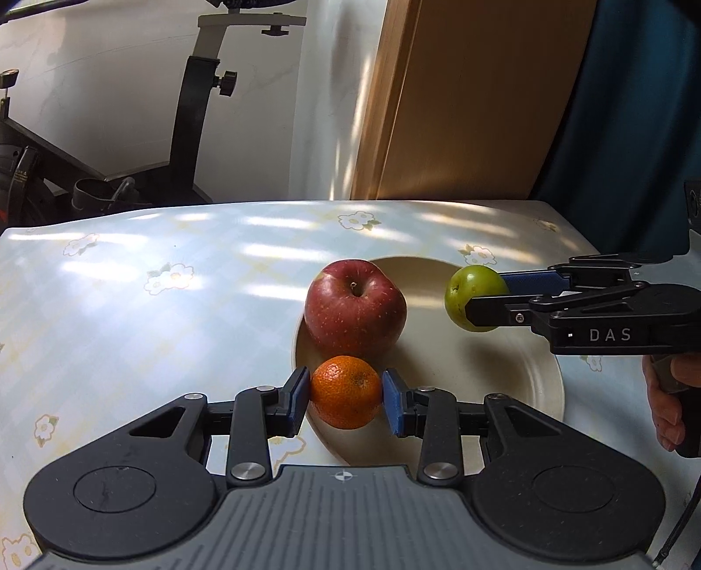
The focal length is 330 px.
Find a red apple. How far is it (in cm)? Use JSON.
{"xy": [354, 307], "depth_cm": 17.8}
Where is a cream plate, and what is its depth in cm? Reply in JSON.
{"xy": [512, 361], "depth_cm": 23.2}
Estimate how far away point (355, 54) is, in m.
0.417
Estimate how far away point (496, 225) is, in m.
0.397
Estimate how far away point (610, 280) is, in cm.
16.6
